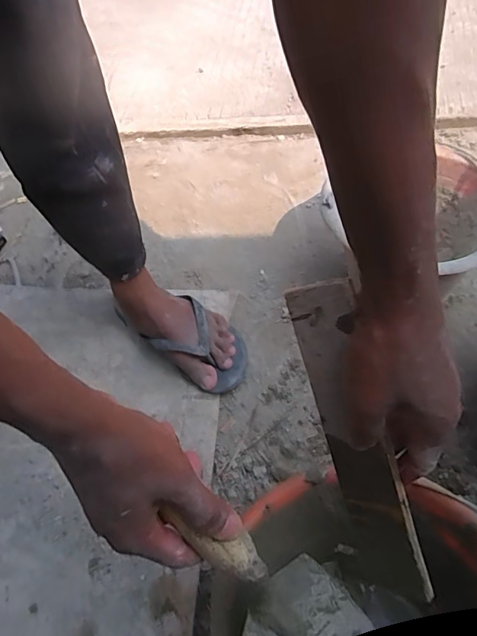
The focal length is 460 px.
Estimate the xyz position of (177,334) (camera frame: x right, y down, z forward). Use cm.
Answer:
(-8.5, 2.3, 64.8)

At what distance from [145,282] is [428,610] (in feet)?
1.692

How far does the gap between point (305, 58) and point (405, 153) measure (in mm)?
71

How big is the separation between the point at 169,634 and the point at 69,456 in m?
0.322

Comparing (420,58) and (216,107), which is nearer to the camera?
(420,58)

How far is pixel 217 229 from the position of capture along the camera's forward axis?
832 mm

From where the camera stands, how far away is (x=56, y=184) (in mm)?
509

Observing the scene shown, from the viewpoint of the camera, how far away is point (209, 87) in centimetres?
107.3

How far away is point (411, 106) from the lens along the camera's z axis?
0.224 m

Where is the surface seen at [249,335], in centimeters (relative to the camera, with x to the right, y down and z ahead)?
(1.7, 2.7, 69.7)

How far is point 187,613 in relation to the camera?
486mm

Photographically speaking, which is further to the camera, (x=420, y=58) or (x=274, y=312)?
(x=274, y=312)

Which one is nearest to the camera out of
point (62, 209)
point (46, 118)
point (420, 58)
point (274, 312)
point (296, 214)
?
point (420, 58)

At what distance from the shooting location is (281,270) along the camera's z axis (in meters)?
0.768

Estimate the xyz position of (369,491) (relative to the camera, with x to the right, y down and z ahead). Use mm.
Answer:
(92, 122, 322)

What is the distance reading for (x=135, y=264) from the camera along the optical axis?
64.5cm

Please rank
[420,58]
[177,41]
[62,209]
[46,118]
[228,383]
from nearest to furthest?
1. [420,58]
2. [46,118]
3. [62,209]
4. [228,383]
5. [177,41]

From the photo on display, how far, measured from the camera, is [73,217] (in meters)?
0.576

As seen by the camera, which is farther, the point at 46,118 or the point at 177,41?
the point at 177,41

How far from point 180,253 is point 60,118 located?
374mm

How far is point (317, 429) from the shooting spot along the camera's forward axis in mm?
613

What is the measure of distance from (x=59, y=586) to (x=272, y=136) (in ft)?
2.879

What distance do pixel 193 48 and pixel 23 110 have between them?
2.795ft
